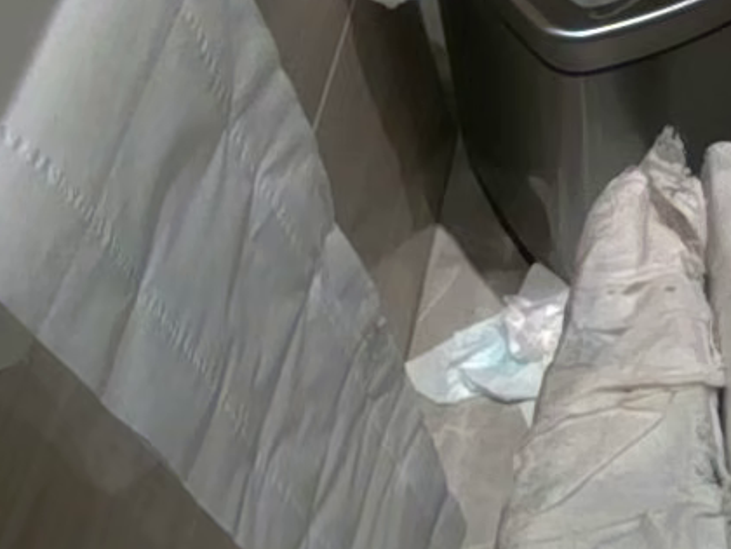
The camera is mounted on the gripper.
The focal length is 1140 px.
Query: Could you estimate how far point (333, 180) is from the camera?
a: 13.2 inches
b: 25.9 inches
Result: b
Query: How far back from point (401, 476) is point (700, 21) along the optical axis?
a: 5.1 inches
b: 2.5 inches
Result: a
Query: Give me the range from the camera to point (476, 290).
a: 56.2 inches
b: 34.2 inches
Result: b
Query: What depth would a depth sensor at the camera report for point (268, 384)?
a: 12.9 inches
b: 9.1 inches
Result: a
